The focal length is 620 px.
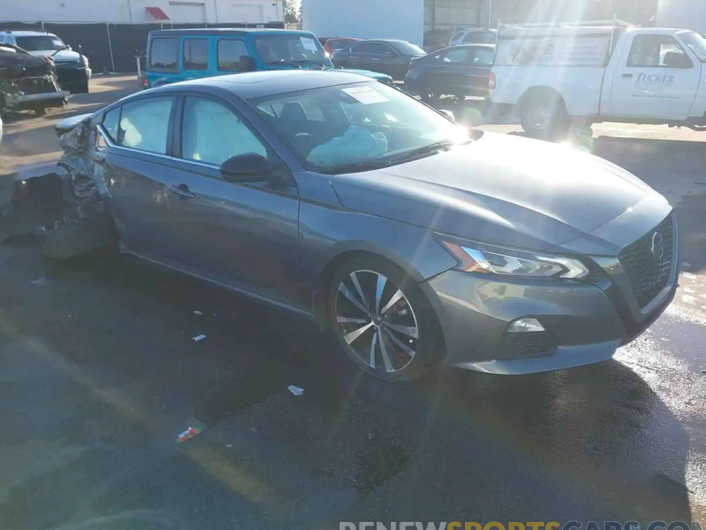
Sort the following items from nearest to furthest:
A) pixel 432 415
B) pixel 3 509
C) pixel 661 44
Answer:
pixel 3 509 → pixel 432 415 → pixel 661 44

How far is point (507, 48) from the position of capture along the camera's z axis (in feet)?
40.6

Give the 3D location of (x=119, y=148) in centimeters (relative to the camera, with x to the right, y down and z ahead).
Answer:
(-191, -95, 503)

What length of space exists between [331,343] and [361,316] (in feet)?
2.19

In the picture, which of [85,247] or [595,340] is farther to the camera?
[85,247]

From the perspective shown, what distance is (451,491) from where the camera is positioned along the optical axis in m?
2.75

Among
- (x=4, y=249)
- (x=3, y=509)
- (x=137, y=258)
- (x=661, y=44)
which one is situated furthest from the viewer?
(x=661, y=44)

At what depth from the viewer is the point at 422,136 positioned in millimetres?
4335

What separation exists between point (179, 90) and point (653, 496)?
12.8ft

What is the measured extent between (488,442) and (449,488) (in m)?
0.40

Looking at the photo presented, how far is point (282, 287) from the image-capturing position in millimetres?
3902

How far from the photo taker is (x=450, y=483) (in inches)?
111

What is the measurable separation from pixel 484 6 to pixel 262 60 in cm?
3779

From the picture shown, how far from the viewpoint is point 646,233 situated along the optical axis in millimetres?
3240

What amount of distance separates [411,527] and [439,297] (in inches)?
43.2

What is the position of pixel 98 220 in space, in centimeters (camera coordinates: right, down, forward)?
(-223, -39, 540)

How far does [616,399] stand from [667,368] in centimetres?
53

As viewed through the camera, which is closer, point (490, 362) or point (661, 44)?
point (490, 362)

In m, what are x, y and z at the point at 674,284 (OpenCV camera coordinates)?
(1.84, 0.11, 3.54)

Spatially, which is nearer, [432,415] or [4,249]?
[432,415]

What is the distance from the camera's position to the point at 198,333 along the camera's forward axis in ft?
14.2

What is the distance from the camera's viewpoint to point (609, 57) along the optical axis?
1099cm

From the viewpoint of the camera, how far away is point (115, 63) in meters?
32.0
